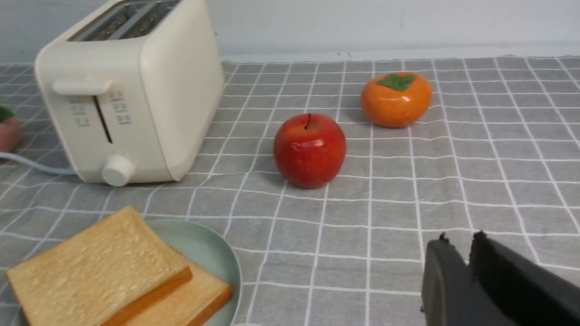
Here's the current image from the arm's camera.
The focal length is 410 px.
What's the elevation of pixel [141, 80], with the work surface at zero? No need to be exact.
roughly 0.14 meters
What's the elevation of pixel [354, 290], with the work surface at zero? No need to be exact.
roughly 0.00 meters
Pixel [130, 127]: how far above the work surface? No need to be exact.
roughly 0.09 meters
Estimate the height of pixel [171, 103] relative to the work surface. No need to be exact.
roughly 0.10 meters
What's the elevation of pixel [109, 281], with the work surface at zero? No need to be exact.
roughly 0.03 meters
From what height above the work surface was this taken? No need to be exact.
roughly 0.30 meters
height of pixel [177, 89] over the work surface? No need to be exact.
roughly 0.11 meters
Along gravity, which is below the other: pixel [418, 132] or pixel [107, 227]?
pixel [418, 132]
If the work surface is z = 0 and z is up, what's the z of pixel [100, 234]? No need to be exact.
roughly 0.03 meters
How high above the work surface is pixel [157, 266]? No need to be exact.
roughly 0.03 meters
